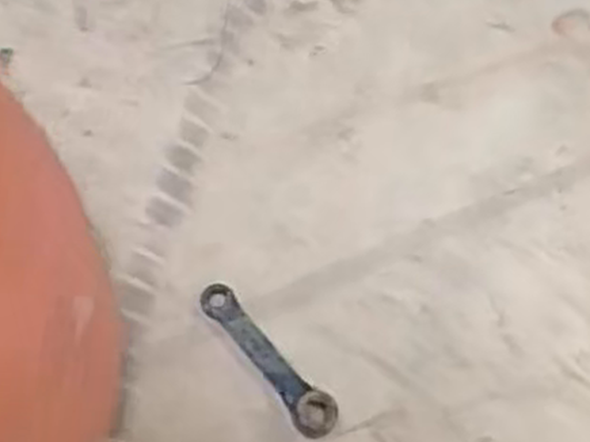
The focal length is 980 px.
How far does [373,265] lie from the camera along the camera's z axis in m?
0.69

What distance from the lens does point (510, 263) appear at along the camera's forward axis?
2.300 ft

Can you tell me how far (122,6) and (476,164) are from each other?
297 millimetres

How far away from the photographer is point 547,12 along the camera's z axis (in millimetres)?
795

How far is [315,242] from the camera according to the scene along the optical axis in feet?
2.27

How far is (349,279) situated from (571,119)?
217mm

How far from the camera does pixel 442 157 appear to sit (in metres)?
0.72

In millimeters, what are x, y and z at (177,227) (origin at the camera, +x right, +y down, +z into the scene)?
(-84, 4, 694)

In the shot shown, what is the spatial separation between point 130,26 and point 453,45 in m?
0.25

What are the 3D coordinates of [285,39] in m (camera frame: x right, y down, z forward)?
(-0.007, -0.141, 0.766)

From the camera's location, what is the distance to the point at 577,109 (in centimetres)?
76.0

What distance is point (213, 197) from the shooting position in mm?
703

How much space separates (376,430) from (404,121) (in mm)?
229

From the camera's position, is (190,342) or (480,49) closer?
(190,342)

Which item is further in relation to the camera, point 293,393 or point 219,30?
point 219,30

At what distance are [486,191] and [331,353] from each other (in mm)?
166

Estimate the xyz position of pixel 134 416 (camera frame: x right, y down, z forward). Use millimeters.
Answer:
(-106, 130, 649)

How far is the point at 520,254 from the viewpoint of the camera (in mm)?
704

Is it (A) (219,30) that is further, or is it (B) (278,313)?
(A) (219,30)

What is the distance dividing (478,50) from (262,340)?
286 millimetres

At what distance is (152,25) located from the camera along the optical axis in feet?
2.49
